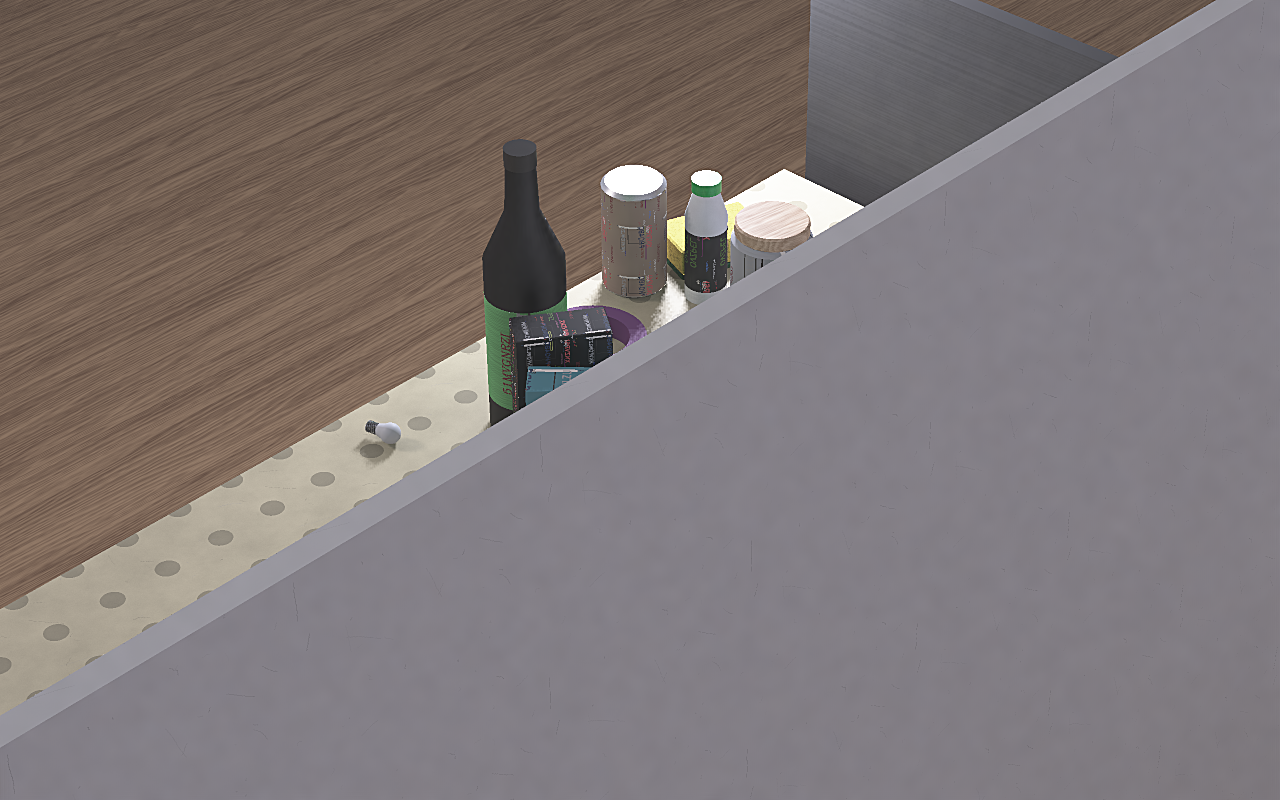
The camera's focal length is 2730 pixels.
- spatial distance the can at (634, 231) to point (544, 377): 1.3 ft
- the bulb at (384, 431) observed depth: 8.4 ft
- the bottle at (705, 238) distance to camera: 8.9 ft
- the can at (634, 231) observed depth: 8.9 ft
- camera range to point (501, 372): 8.3 ft
- point (624, 233) z distance from camera: 8.9 ft
